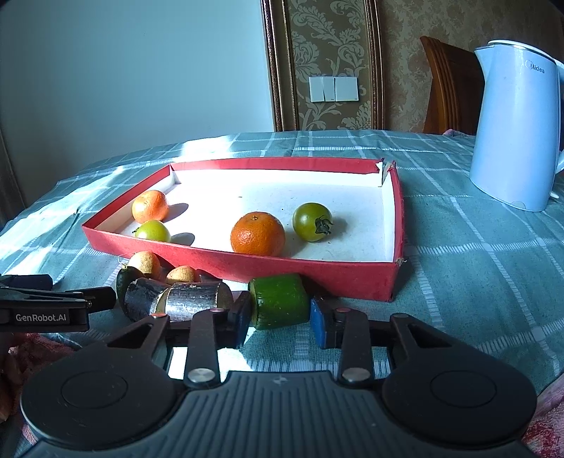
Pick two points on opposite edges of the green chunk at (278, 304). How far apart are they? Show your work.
Actual size ≈ 3.1 cm
Edges: (275, 275), (282, 326)
Apparent size = sqrt((282 - 275)^2 + (326 - 275)^2) = 51 px
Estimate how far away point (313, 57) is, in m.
0.72
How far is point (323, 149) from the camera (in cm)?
47.0
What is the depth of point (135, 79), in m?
0.72
